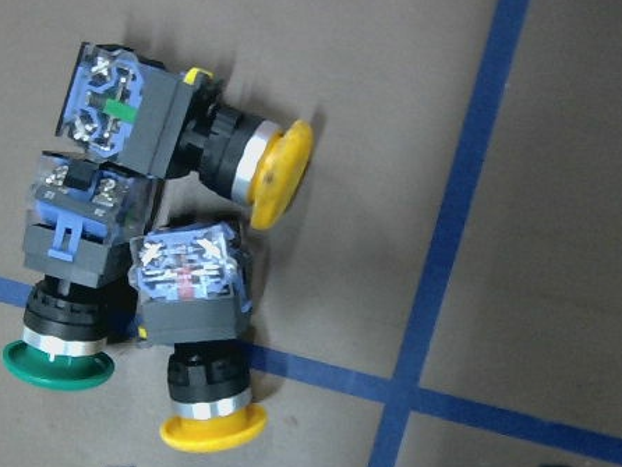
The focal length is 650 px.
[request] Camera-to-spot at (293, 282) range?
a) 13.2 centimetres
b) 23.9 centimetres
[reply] b
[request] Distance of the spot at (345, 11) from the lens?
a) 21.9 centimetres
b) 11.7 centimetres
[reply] a
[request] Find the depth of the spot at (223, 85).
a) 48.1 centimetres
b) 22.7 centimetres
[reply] b
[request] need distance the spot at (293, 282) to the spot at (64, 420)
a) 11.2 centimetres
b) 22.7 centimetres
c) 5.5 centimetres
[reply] a
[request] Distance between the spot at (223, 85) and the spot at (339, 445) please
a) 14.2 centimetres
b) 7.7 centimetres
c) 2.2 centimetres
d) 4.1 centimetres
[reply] a
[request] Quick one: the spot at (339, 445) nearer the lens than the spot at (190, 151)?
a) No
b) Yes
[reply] a
